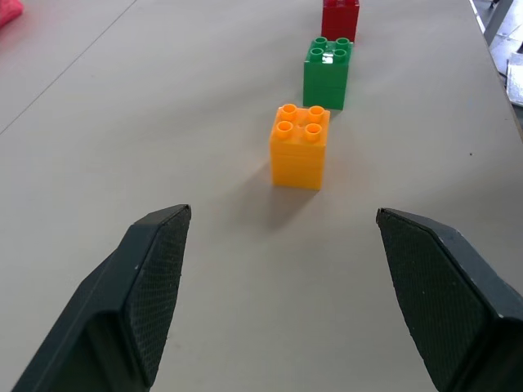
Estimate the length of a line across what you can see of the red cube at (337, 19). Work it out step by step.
Physical size ≈ 3.1 cm
Opposite edges: (322, 19), (357, 21)
Apparent size = √((357 − 322)² + (21 − 19)²) = 35 px
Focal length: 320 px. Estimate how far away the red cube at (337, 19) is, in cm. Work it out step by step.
Depth = focal length × physical size ÷ apparent size = 320 × 3.1 ÷ 35 = 28.3 cm
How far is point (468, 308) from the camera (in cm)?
6.1
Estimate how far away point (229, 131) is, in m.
0.240
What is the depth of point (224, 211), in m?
0.195
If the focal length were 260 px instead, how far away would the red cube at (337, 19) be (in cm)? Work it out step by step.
Depth = focal length × physical size ÷ apparent size = 260 × 3.1 ÷ 35 = 23.0 cm
